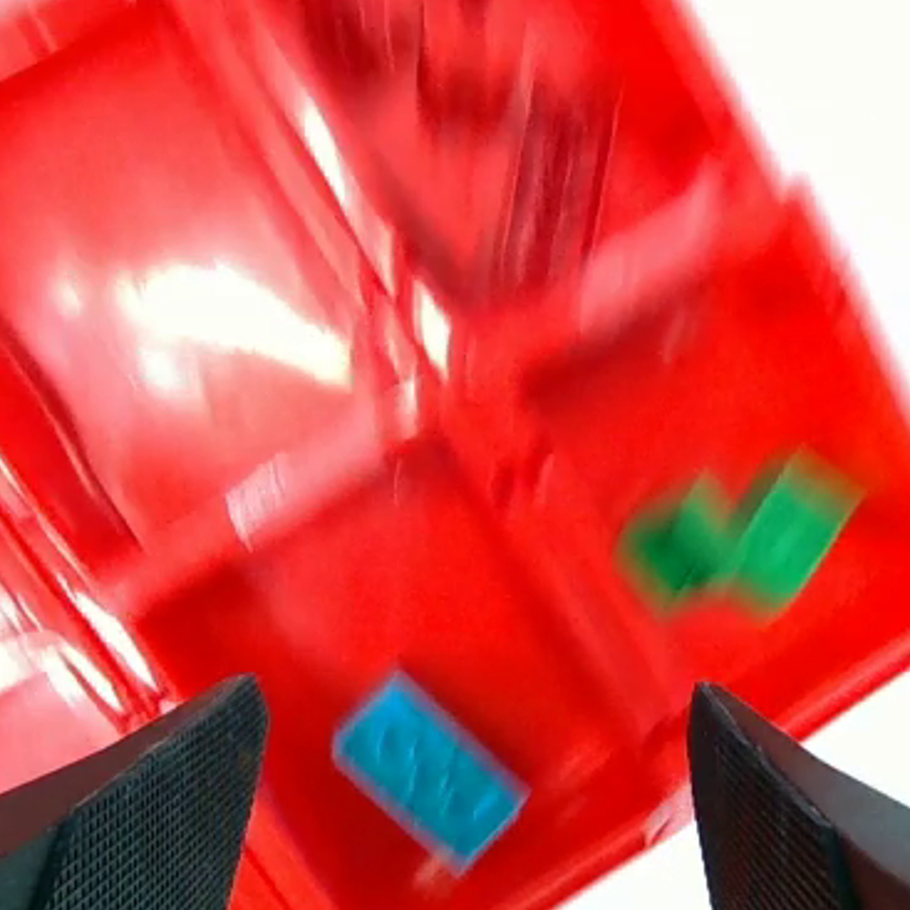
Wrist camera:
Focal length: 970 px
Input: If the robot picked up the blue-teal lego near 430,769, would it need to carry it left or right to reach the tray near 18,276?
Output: left
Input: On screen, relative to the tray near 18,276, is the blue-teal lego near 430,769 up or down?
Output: down
